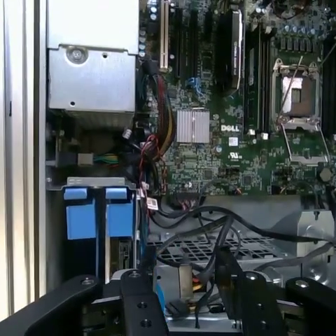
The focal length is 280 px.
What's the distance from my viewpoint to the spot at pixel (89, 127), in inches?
12.0 in or so.

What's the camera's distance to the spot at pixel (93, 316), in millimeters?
It's 97 mm away.

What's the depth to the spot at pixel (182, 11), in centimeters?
About 35.9 cm from the camera.

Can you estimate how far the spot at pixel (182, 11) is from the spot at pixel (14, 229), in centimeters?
About 35.4 cm apart.

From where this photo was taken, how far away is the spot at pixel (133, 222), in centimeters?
Roughly 22.4 cm.

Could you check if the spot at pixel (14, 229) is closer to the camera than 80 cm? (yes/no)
Yes

